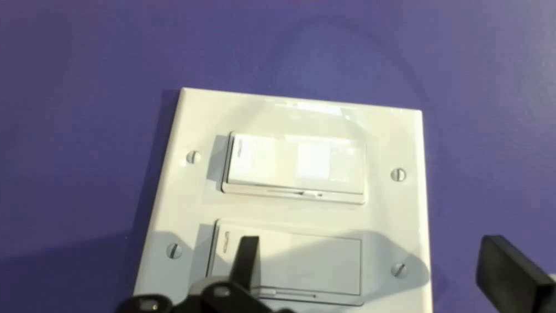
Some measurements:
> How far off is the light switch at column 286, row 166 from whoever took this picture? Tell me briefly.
It's 19.0 centimetres away.
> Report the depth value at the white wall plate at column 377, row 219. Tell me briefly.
The depth is 18.2 centimetres.
